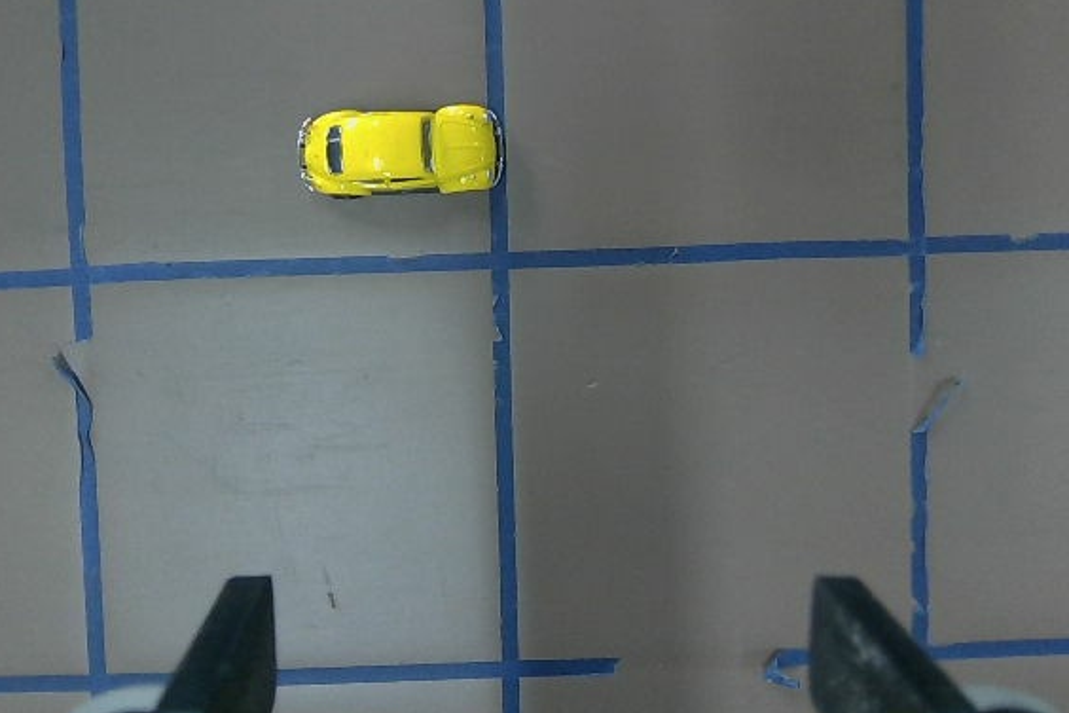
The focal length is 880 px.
Would you say the car is wider than 3 in? Reply YES or NO.
=> NO.
Along its longest axis, how long is the car? In inches, please.
=> 4.5 in.
Compute the depth of the car in camera coordinates. In inches, please.
=> 18.3 in.
